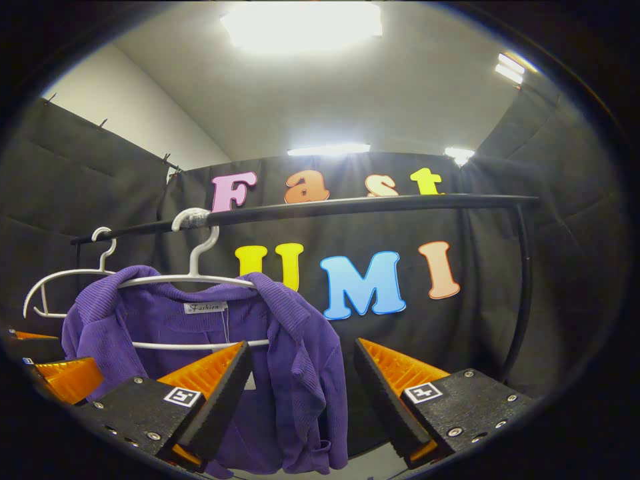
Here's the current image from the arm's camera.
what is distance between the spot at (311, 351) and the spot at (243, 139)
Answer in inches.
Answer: 129.0 inches
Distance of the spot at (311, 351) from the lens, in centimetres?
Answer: 25.3 centimetres
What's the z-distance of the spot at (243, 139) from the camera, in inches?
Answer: 106.1 inches
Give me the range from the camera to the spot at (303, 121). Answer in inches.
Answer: 94.7 inches
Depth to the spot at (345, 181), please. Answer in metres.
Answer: 1.117 metres
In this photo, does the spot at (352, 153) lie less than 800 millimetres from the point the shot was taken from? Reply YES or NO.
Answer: NO
